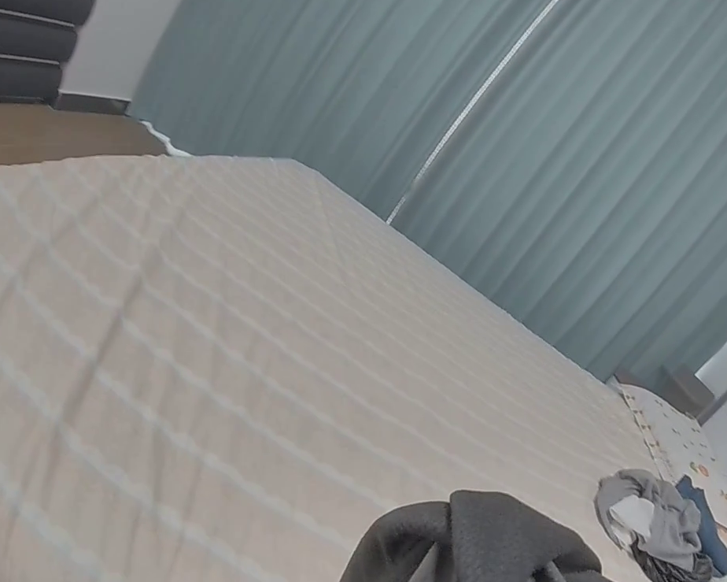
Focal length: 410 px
(1) Let me know whether the spot at pixel (535, 196) is farther from the camera than 210 cm.
(1) No (2) Yes
Solution: (1) No
(2) From the camera, how far is the spot at pixel (453, 245)?
(1) 24.5 cm (2) 47.5 cm (3) 92.3 cm (4) 179.1 cm
Solution: (4) 179.1 cm
(3) which is nearer, the spot at pixel (158, 342) or the spot at pixel (642, 475)
(1) the spot at pixel (158, 342) (2) the spot at pixel (642, 475)
Solution: (1) the spot at pixel (158, 342)
(4) Can you tell if the spot at pixel (602, 532) is closer to the camera than the spot at pixel (706, 377)?
(1) No (2) Yes
Solution: (2) Yes
(5) Camera-to-spot at pixel (319, 365) range?
(1) 60.0 cm (2) 108.4 cm
Solution: (1) 60.0 cm
(6) Measure the spot at pixel (706, 377) to the spot at pixel (642, 475), straight line.
(1) 288.7 cm (2) 61.6 cm (3) 28.5 cm (4) 133.4 cm
Solution: (4) 133.4 cm
